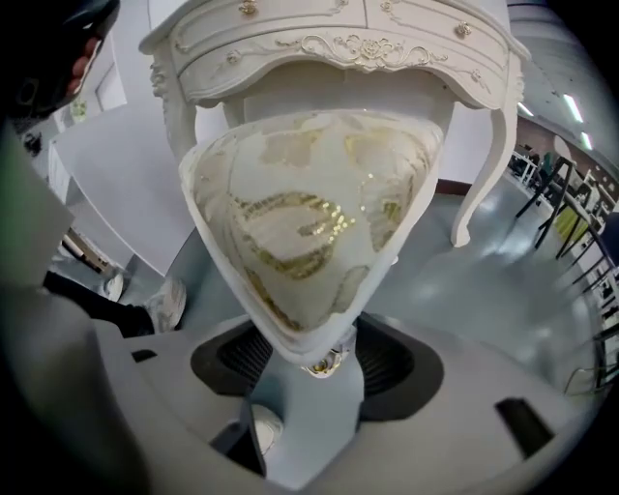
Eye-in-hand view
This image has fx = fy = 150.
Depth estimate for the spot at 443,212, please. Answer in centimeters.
67.4 cm
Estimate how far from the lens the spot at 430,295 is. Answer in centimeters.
44.4 cm
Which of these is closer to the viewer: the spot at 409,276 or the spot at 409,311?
the spot at 409,311
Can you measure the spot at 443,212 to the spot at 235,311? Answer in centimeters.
115.4 cm
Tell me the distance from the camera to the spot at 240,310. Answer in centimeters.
47.0 cm
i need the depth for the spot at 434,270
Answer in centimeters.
49.8 cm
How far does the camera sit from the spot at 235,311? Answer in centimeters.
46.9 cm
